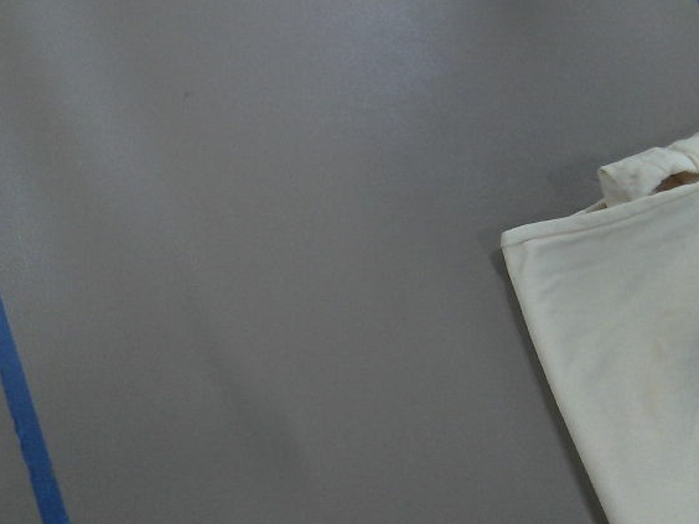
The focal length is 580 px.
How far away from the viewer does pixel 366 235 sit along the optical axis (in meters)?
0.276

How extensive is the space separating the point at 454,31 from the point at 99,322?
233 millimetres

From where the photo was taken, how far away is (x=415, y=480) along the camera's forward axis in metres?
0.245

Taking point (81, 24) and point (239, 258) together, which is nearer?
point (239, 258)

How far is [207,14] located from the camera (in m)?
0.310

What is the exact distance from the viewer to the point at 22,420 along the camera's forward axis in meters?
0.250

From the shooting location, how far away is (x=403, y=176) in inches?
11.23

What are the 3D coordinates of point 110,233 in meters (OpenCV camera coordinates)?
(-0.114, -0.014, 0.274)

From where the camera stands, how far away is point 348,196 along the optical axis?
0.924 feet

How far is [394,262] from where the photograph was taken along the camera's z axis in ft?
0.894

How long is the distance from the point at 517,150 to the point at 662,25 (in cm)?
11.4

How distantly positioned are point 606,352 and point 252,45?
0.233 metres

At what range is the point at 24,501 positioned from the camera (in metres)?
0.240

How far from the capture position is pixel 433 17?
31.1 centimetres

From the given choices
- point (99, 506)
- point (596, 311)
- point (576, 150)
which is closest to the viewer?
point (99, 506)

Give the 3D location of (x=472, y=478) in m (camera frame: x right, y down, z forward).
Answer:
(0.052, 0.092, 0.246)

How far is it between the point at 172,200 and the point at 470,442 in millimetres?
178

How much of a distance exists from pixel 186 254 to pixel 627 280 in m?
0.207

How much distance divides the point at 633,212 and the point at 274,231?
0.568 feet

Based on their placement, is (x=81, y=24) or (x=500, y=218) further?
(x=81, y=24)

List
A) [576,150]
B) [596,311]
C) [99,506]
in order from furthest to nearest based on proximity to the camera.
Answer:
[576,150], [596,311], [99,506]

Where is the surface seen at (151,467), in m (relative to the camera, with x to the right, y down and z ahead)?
(-0.084, 0.088, 0.246)

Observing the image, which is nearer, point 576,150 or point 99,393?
point 99,393
